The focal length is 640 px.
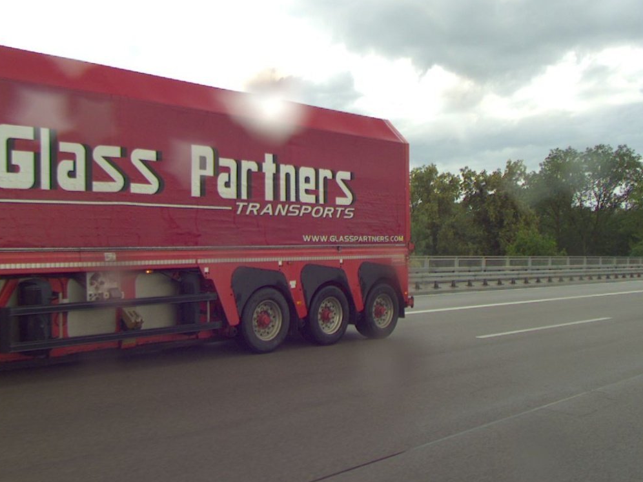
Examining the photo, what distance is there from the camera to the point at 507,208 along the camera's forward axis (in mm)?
75510

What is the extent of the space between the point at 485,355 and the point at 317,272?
2.82 metres

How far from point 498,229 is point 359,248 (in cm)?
6621

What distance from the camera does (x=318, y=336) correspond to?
36.7 feet

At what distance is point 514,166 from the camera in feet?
248

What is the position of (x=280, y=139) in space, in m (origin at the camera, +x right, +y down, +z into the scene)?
(-0.64, -1.51, 9.86)

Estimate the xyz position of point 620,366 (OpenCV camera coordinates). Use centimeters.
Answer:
(394, 160, 891)

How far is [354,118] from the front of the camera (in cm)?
1158

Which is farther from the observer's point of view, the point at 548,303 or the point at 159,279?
the point at 548,303

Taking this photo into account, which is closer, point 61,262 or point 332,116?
point 61,262

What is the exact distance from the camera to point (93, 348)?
26.2 ft

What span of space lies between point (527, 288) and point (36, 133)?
2316 centimetres

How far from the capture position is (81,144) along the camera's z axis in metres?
7.51

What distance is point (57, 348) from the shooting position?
7685 millimetres

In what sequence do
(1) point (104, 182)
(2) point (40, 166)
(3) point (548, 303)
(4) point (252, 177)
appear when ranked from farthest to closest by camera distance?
(3) point (548, 303)
(4) point (252, 177)
(1) point (104, 182)
(2) point (40, 166)

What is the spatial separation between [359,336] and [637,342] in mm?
4553

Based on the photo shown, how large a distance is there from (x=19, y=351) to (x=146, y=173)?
2627 mm

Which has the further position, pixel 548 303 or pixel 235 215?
pixel 548 303

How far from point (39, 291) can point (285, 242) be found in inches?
148

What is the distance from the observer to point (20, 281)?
7.38 metres

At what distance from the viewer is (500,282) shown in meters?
30.0

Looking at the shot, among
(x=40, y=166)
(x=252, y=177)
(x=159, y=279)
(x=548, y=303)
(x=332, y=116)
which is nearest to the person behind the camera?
(x=40, y=166)

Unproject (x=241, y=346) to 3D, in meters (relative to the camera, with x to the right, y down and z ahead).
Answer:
(-1.24, 1.59, 9.89)
